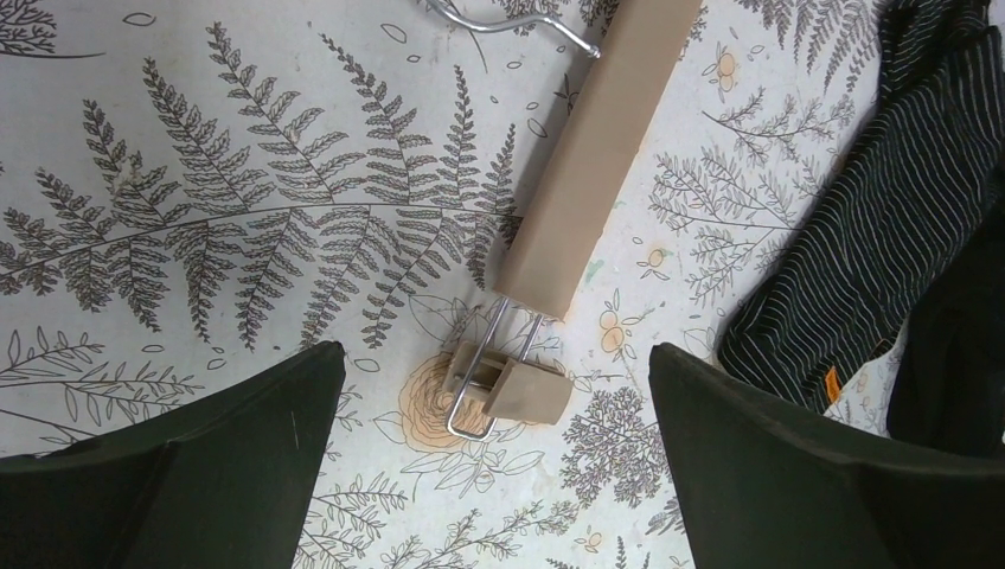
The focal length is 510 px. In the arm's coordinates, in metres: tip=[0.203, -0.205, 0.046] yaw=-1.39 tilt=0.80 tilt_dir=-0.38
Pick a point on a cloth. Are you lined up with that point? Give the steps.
Cloth: at (898, 213)
Where the gripper would land if lowered straight down: (439, 318)
Offset right in the picture ~ 0.282 m
Offset up in the picture ~ 0.032 m
Picture right, in the arm's axes = (cos(yaw), sin(yaw)) = (cos(-1.39), sin(-1.39)) = (0.180, -0.984)
Picture up, in the arm's axes = (-sin(yaw), cos(yaw)) = (0.984, 0.180)
Move = offset right * picture right + offset up * picture up = 0.282 * (0.180, -0.984) + 0.032 * (0.984, 0.180) = (0.082, -0.272) m
New position = tip + move = (0.203, -0.205) + (0.082, -0.272) = (0.285, -0.477) m
Length of the move = sqrt(0.082**2 + (-0.272)**2) = 0.284 m
Lined up (within 0.02 m)? 0.284 >= 0.02, so no
